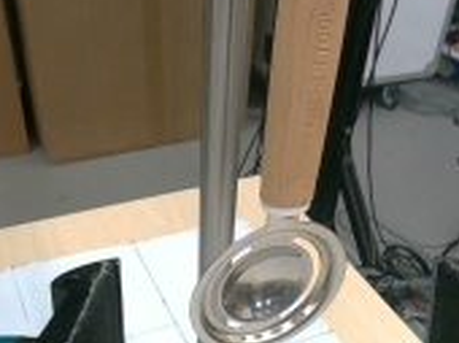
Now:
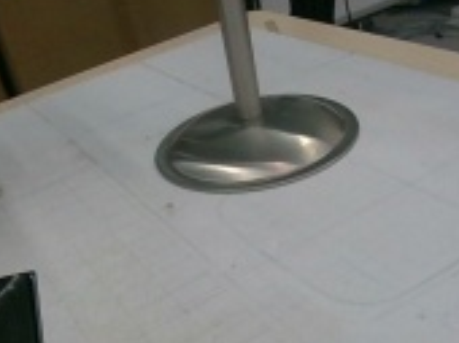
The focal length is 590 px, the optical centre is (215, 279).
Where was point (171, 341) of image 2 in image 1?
out of view
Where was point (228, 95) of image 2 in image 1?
out of view
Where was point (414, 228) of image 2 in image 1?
out of view
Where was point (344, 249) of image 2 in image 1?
out of view
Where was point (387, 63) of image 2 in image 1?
out of view
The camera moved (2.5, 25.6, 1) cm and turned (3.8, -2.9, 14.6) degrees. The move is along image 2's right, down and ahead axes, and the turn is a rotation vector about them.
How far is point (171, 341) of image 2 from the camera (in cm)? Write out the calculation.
In image 1: out of view, so can't triangulate
Depth ≈ 28.0 cm
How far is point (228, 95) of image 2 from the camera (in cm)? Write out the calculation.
In image 1: out of view, so can't triangulate
Depth ≈ 50.5 cm
